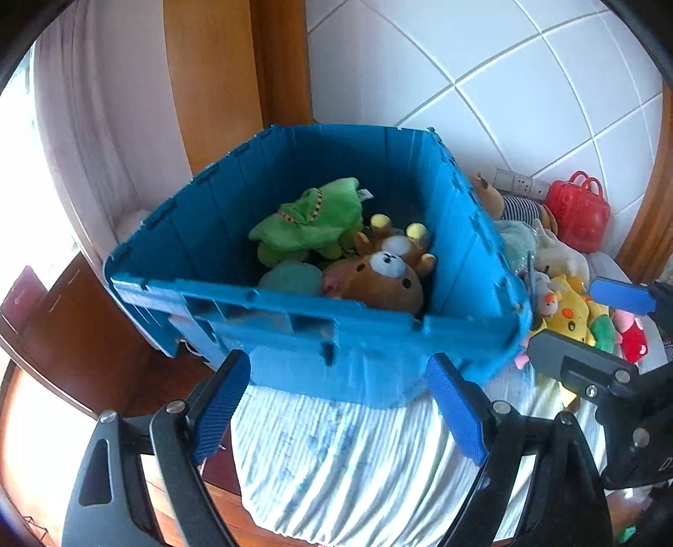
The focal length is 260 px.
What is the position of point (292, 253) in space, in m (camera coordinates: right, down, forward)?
(-0.074, -0.054, 0.442)

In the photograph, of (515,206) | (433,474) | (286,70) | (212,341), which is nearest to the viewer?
(212,341)

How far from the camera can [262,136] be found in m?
0.496

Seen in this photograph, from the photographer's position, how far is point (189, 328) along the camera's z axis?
0.871ft

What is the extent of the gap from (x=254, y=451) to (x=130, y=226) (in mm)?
1099

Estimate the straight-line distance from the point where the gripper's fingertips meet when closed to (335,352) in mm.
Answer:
84

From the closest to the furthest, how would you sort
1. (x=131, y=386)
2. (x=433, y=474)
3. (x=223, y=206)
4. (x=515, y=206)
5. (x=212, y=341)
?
(x=212, y=341) → (x=433, y=474) → (x=223, y=206) → (x=515, y=206) → (x=131, y=386)

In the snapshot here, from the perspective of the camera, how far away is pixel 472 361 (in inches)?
7.13

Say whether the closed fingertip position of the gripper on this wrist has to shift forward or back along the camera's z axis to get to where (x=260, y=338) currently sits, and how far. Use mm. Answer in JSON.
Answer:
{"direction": "forward", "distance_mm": 77}

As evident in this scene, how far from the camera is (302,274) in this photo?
1.348 ft

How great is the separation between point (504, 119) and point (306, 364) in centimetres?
89.1

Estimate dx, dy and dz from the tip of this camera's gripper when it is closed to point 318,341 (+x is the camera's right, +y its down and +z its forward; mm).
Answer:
(-13, 7, 57)

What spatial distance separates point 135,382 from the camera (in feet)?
3.780

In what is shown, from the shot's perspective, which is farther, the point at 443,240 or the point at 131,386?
the point at 131,386

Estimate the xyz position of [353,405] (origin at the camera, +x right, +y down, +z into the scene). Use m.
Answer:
(0.030, 0.201, 0.398)

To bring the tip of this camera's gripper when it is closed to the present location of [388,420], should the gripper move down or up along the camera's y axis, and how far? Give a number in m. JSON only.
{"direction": "down", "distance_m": 0.187}

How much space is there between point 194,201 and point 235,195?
0.373 feet

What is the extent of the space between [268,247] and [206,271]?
115 mm

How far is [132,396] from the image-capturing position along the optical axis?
3.582ft

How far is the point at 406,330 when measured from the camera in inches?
6.28

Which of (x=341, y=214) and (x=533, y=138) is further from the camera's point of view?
(x=533, y=138)

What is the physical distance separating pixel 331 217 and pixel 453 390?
15.14 inches

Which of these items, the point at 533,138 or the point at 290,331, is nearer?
the point at 290,331

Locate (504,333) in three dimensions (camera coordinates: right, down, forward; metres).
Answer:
(0.115, 0.034, 0.147)

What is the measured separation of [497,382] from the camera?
398 millimetres

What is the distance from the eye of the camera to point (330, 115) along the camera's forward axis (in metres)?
0.693

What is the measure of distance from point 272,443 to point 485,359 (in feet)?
1.147
